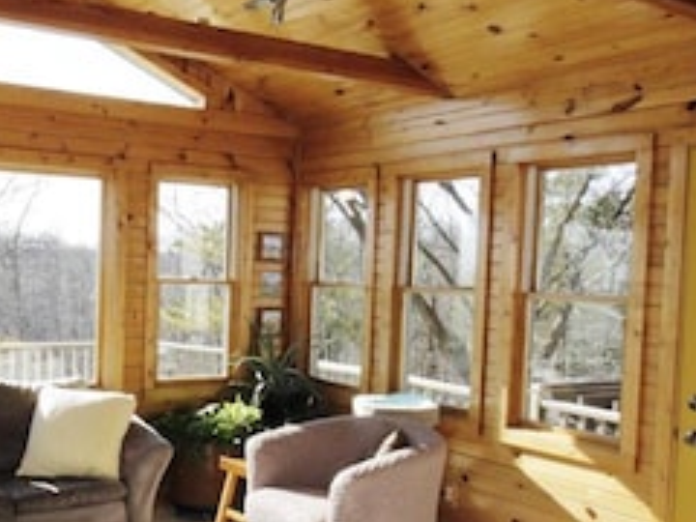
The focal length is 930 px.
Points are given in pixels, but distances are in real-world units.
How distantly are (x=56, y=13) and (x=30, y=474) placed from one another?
222cm

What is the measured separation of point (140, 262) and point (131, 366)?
0.67 m

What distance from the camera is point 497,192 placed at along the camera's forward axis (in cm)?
519

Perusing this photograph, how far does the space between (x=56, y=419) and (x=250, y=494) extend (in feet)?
3.49

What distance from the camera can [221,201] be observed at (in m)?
6.39

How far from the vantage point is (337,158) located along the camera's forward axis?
622 centimetres

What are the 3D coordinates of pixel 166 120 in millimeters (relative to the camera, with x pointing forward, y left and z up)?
(5936, 1179, 902)

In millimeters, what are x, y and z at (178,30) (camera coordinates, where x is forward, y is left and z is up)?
(4440, 822, 1094)

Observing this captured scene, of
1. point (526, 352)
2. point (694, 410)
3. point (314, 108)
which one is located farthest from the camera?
point (314, 108)

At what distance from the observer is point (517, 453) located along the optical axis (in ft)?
16.3

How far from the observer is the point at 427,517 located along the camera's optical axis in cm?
416

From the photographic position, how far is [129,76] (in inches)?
231

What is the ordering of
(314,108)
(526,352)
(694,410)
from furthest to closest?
1. (314,108)
2. (526,352)
3. (694,410)

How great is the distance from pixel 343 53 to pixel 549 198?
1.29 meters

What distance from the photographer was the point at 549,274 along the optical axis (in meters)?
5.04

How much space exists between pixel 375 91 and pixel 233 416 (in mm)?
2099

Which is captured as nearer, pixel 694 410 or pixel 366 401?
pixel 694 410

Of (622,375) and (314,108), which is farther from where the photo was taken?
(314,108)

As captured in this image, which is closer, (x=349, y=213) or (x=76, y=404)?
(x=76, y=404)

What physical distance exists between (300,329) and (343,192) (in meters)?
0.97

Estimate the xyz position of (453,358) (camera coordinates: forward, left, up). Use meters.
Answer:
(5.50, -0.57, -0.57)

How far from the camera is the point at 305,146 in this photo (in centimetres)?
649

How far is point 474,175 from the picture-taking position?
17.6 ft
